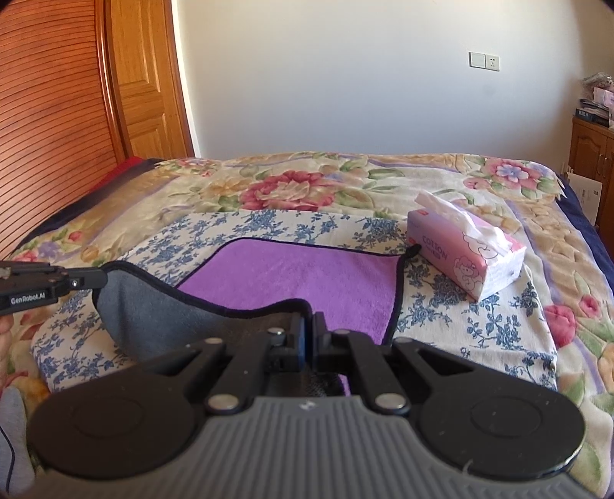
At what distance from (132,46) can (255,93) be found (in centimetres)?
91.8

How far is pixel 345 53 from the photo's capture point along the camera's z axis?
1.280 meters

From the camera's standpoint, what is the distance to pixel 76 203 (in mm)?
687

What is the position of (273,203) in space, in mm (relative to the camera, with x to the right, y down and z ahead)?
(-80, -111, 644)

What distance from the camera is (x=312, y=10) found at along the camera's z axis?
1.172 m

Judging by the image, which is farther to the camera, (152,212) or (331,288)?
(152,212)

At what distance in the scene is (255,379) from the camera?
0.213ft

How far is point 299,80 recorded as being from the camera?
1.454m

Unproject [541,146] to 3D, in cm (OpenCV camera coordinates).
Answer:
(131.3, -59.1, 111.1)

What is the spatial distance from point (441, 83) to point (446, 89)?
4.2cm

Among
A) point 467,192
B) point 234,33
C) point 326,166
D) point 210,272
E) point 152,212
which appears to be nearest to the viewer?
point 210,272

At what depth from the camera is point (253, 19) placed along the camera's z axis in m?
1.285

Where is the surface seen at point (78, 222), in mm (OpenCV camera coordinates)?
(-668, -85, 623)

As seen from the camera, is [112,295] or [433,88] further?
[433,88]

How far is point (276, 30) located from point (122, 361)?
177.0 centimetres

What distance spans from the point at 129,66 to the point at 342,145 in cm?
145.4

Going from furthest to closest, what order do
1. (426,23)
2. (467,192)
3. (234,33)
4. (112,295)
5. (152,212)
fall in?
(234,33), (426,23), (152,212), (467,192), (112,295)

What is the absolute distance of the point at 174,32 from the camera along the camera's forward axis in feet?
4.577

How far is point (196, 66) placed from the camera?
5.147ft

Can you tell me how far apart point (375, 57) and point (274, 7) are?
2.266 ft

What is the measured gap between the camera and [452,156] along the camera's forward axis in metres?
0.748

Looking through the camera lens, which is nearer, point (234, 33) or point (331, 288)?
point (331, 288)

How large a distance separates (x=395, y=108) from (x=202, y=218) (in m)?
1.273
